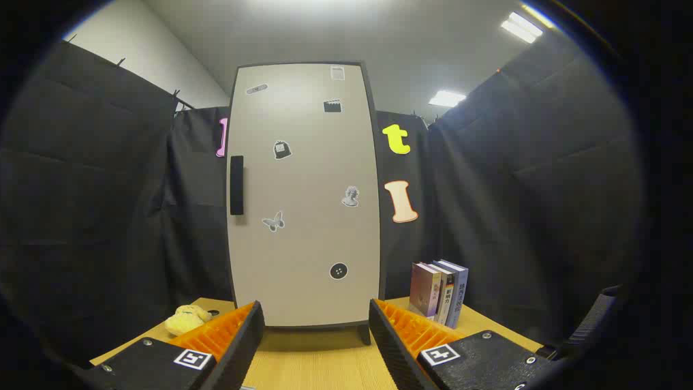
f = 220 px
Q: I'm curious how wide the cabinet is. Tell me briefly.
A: Best guess: 351 millimetres.
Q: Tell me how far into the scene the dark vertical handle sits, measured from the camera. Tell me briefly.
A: I'd say 489 millimetres.
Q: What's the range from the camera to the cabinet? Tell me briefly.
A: Approximately 503 millimetres.
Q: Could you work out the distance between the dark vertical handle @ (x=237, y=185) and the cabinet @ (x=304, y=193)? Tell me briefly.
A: Estimated: 159 millimetres.
